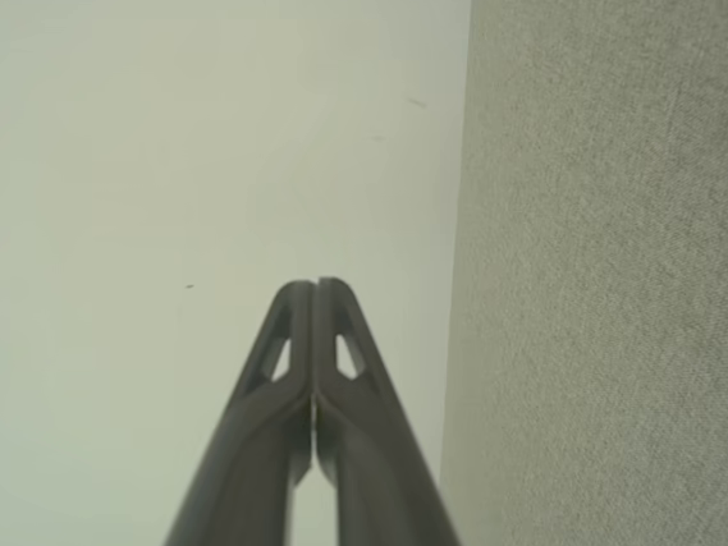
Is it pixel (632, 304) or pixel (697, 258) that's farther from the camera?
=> Pixel (632, 304)
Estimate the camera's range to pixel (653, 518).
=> Approx. 23 cm
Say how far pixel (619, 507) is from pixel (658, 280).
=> Approx. 9 cm
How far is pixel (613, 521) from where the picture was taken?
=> Approx. 26 cm
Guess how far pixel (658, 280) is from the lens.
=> Approx. 22 cm
